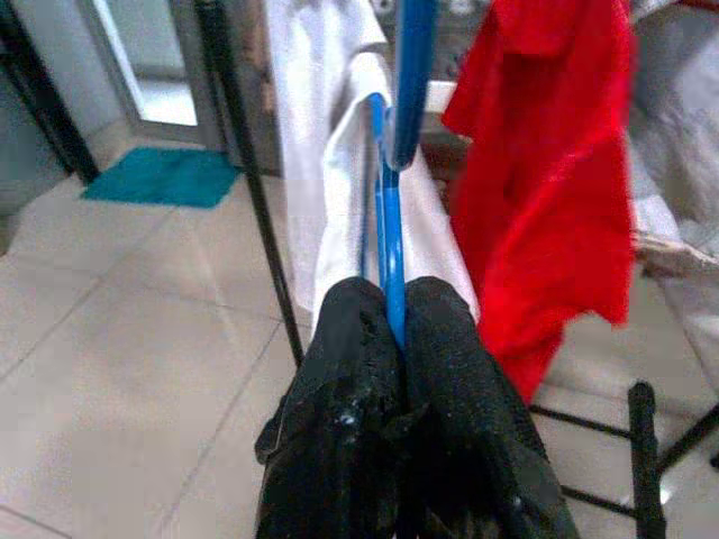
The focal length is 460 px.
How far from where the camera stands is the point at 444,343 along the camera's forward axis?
0.069 meters

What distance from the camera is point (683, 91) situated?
0.406m

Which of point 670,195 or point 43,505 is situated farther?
point 43,505

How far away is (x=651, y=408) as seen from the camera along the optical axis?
0.788 meters

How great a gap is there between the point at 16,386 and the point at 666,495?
1267 mm

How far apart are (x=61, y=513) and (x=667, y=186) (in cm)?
104.1

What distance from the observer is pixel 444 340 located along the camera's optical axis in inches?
2.72

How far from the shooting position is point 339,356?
6.5 cm

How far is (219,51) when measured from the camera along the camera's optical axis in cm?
48.0

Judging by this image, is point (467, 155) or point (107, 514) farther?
point (107, 514)

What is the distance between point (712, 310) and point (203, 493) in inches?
31.25

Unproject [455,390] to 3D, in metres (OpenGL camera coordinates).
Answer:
(0.013, -0.017, -0.061)

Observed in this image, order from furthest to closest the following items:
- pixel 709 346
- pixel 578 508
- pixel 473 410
pixel 578 508 → pixel 709 346 → pixel 473 410

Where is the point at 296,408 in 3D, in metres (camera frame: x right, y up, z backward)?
(-0.009, -0.020, -0.062)

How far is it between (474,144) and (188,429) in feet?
2.477

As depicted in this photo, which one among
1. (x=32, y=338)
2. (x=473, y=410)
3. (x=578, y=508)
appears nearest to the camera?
(x=473, y=410)

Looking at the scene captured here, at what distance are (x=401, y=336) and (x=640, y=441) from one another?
0.871 metres

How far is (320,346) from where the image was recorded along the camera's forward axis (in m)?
0.069

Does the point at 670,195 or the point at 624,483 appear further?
the point at 624,483

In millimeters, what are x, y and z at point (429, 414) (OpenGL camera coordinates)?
(9, -21, -61)

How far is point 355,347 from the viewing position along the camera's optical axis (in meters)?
0.067

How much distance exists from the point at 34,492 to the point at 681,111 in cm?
112.9

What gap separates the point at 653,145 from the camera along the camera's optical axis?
17.74 inches
